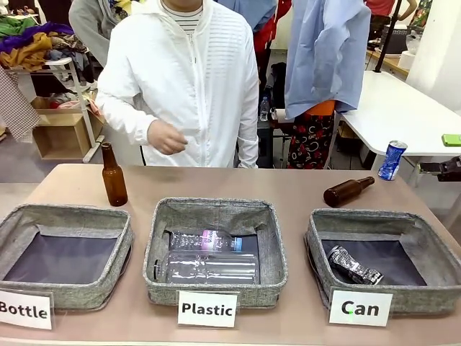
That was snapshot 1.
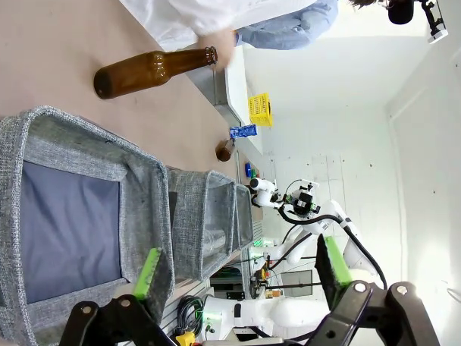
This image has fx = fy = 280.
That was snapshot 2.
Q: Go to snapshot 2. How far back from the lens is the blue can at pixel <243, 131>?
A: Roughly 4.0 ft
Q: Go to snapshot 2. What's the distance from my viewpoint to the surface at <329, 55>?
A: Roughly 7.2 ft
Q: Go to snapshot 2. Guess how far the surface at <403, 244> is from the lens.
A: Roughly 10.2 ft
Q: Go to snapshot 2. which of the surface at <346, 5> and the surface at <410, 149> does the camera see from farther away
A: The surface at <410, 149>
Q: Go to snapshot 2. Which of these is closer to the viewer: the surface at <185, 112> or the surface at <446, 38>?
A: The surface at <185, 112>
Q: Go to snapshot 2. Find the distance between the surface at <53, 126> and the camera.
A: Roughly 0.9 ft
